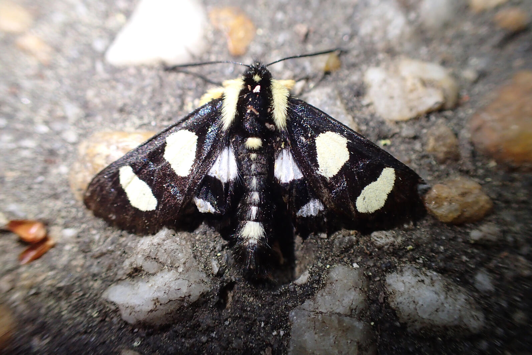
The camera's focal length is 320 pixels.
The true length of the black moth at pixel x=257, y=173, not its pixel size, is 30 millimeters.
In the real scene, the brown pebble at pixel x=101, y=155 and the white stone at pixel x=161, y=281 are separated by 14 millimeters, point to point.
